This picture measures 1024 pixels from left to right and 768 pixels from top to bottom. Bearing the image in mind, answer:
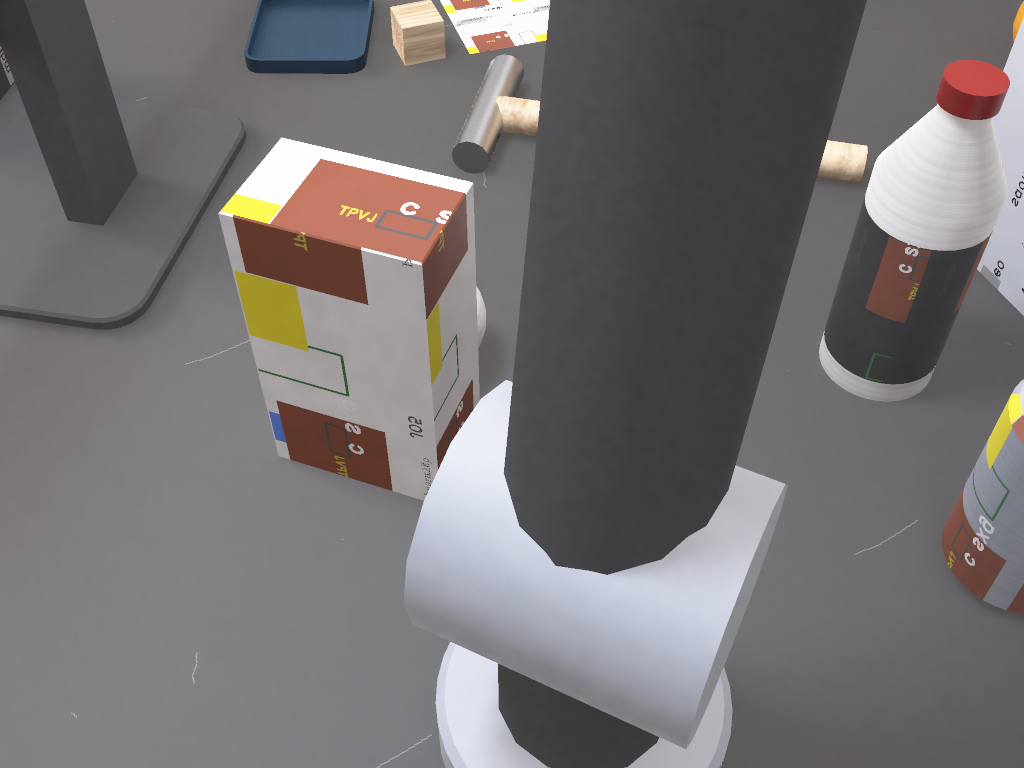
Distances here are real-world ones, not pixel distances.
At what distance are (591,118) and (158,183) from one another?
56.0cm

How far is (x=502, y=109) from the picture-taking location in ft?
2.61

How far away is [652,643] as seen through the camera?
35.5cm

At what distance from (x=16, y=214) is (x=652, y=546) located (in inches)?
22.02

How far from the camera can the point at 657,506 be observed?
1.117 feet

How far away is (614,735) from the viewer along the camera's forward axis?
0.44m

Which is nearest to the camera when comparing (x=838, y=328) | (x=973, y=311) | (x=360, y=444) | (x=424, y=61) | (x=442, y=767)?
(x=442, y=767)

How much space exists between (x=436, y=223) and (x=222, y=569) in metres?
0.22

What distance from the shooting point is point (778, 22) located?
0.24 metres

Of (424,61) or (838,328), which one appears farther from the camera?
(424,61)

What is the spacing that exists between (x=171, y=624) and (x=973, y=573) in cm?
39.3

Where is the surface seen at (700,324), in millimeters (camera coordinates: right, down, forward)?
(50, -16, 296)

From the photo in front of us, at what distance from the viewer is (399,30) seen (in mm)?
858

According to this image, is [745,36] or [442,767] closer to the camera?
[745,36]

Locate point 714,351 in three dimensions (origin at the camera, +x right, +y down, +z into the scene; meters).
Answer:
(0.055, -0.009, 0.303)

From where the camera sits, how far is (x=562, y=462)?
33.7 cm

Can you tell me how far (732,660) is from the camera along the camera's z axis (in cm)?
53.8
